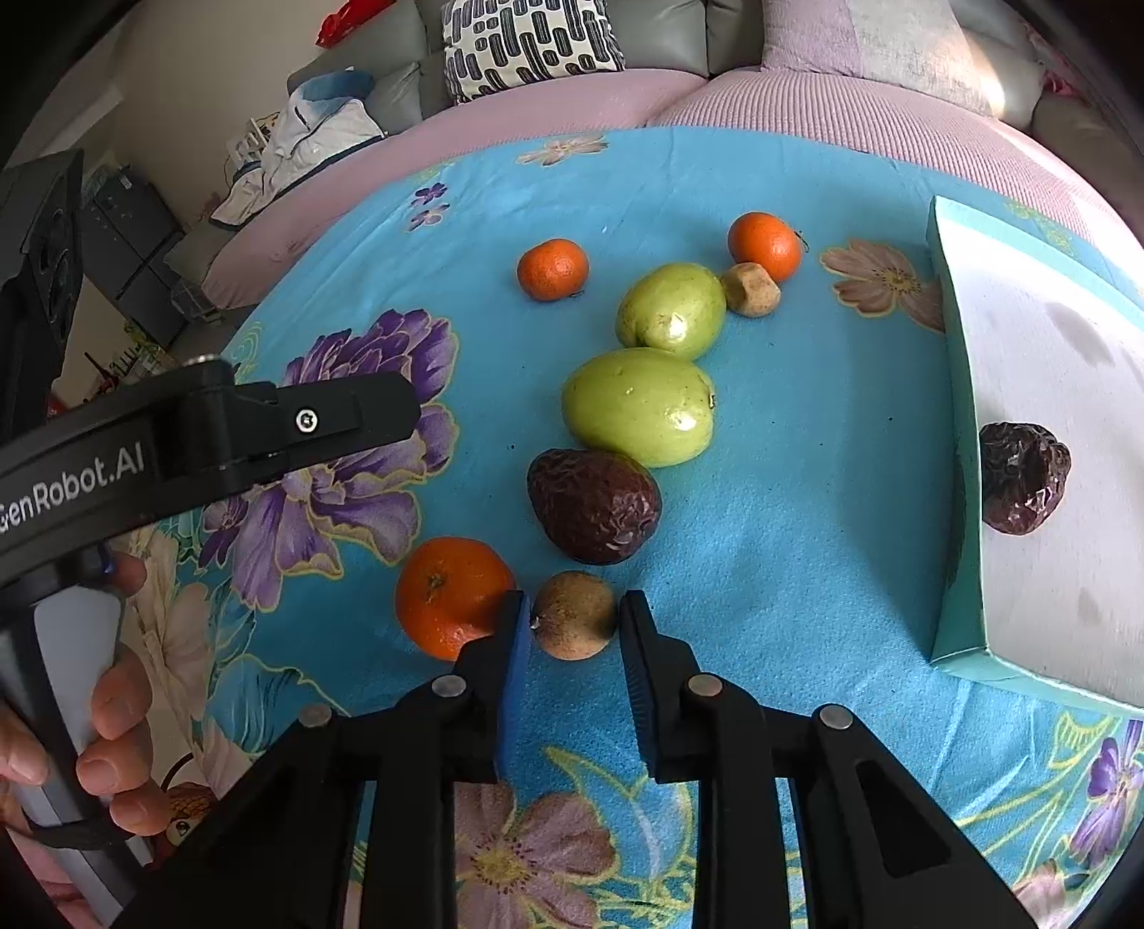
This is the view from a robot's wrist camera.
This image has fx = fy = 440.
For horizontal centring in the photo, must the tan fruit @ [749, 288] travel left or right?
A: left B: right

A

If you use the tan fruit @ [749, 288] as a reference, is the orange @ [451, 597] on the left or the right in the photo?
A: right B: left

B

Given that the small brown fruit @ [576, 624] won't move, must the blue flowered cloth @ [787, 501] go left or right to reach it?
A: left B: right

A

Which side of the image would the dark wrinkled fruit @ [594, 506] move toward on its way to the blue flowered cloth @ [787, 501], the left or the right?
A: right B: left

A

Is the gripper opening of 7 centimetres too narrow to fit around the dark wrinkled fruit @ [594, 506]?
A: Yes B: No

B

